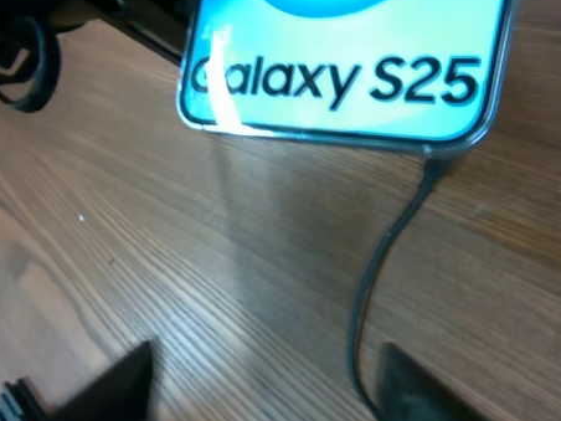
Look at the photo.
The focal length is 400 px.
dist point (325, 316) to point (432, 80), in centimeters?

The estimated distance from point (432, 80) to point (325, 316) is 21.1 cm.

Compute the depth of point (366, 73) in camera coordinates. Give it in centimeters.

The distance between the lens and point (366, 73) is 7.9 cm.

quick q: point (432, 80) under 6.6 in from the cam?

yes

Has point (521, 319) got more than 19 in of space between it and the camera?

no

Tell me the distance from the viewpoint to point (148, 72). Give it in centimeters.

Point (148, 72) sits 37.7 cm from the camera.

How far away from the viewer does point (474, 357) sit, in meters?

Measured from the camera, point (474, 357) is 0.218 m away.

